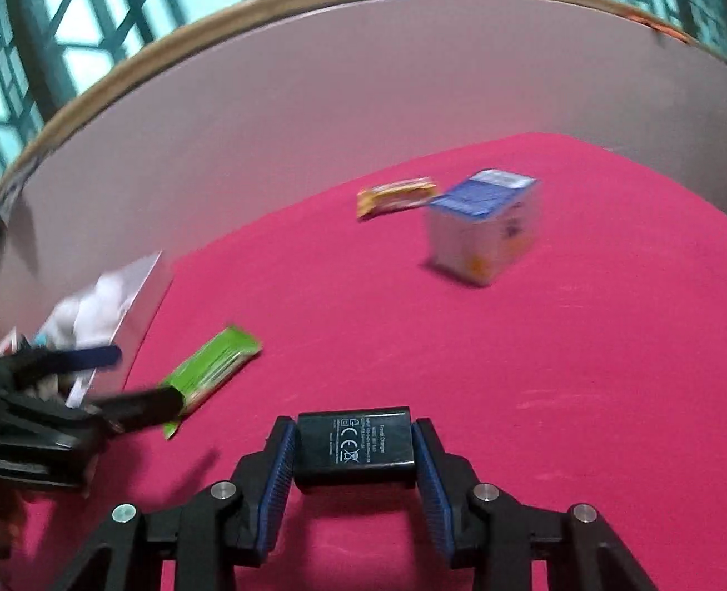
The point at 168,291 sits 0.38 m from the camera.
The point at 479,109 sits 0.43 m from the camera.
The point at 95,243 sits 0.39 m from the camera.
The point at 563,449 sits 0.13 m from the camera.
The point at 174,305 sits 0.34 m from the camera.
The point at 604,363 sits 0.15 m from the camera.
